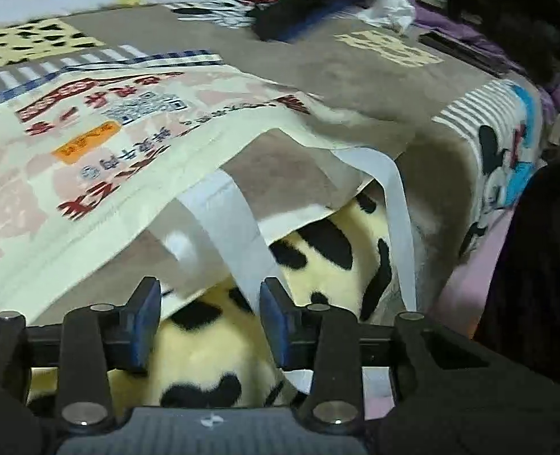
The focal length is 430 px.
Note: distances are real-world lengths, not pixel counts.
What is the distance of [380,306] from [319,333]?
0.168m

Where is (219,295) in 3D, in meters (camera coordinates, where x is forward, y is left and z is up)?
(0.200, 0.028, -0.033)

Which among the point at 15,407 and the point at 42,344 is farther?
the point at 42,344

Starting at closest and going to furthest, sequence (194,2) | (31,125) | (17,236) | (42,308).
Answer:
(42,308), (17,236), (31,125), (194,2)

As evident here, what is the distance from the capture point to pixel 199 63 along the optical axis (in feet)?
1.291

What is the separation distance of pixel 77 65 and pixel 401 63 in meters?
0.396

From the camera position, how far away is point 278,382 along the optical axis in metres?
0.201

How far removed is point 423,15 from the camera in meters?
0.770

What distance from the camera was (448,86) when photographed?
49.0cm

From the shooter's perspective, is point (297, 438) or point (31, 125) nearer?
point (297, 438)

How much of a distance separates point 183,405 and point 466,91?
1.633 feet

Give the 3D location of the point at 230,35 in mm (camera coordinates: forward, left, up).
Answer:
(505, 59, 245)

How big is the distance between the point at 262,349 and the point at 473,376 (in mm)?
136

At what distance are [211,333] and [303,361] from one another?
92 mm

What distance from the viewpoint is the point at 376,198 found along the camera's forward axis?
277 millimetres

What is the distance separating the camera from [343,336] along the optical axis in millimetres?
94

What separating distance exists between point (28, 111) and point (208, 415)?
0.987 feet

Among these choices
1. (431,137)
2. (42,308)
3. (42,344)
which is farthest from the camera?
(431,137)

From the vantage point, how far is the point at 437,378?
7.3cm

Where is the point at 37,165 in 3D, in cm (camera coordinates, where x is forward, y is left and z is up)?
(22.7, 14.6, 3.6)

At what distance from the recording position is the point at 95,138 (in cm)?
24.6

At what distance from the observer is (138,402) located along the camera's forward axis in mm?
155
